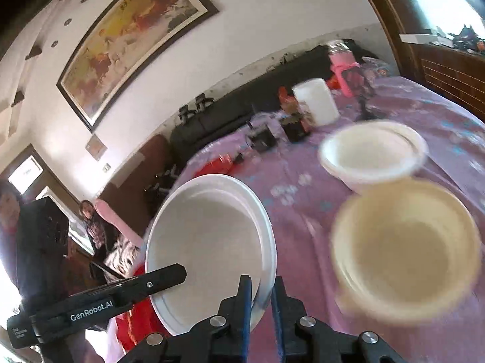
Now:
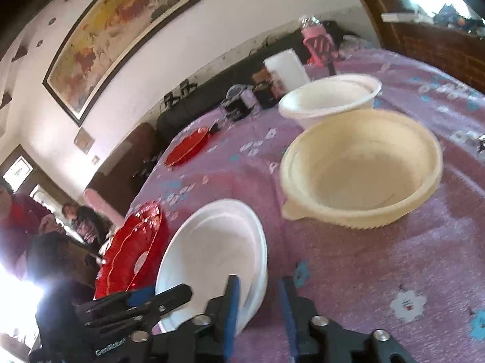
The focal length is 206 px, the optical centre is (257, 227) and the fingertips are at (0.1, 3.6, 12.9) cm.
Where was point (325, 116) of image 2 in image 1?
[377, 185]
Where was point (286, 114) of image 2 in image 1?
[330, 170]
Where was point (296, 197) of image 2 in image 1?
[349, 285]
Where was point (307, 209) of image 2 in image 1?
[361, 306]
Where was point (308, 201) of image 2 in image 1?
[362, 294]
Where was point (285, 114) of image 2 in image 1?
[329, 170]
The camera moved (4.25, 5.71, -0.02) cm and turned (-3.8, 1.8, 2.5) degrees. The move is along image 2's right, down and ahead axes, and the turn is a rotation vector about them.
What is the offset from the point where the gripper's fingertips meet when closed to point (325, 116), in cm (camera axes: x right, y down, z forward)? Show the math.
Match in image 1: (377, 185)
Lens distortion: too large to triangulate
Depth ~ 19.7 cm
Right of the camera ~ 7.7 cm
Down from the camera ~ -12.5 cm
Offset = (right, down, depth) - fingertips = (7.7, -12.5, 19.7) - (0.1, 3.6, 12.9) = (7.6, -16.1, 6.8) cm
Between the fingers? no
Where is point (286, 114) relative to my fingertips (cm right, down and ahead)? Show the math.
Match in image 1: (330, 170)
Lens distortion: too large to triangulate
Depth ~ 23.5 cm
Right of the camera ~ 3.7 cm
Down from the camera ~ -14.8 cm
Offset = (right, down, depth) - fingertips = (3.7, -14.8, 23.5) - (0.1, 3.6, 12.9) = (3.6, -18.4, 10.6) cm
Between the fingers? no
